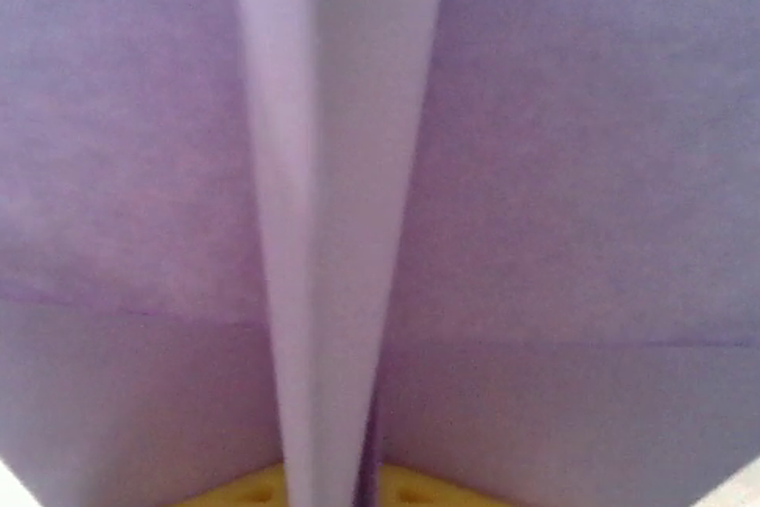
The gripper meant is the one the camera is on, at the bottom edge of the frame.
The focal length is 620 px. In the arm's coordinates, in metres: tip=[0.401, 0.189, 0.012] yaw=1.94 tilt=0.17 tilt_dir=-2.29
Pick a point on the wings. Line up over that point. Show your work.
Wings: at (584, 113)
Where the gripper would land: (337, 492)
Offset right in the image ~ 0.026 m
Offset up in the image ~ 0.058 m
Image right, in the arm's axes = (cos(yaw), sin(yaw)) = (cos(1.94), sin(1.94)) = (-0.361, 0.933)
Image up, in the arm's axes = (-sin(yaw), cos(yaw)) = (-0.933, -0.361)
Move = offset right * image right + offset up * image up = 0.026 * (-0.361, 0.933) + 0.058 * (-0.933, -0.361) = (-0.064, 0.003) m
Goal = tip + move = (0.401, 0.189) + (-0.064, 0.003) = (0.337, 0.192) m
Distance to move = sqrt((-0.064)**2 + 0.003**2) = 0.064 m
Lined up before moving (within 0.02 m)? 0.064 >= 0.02, so no
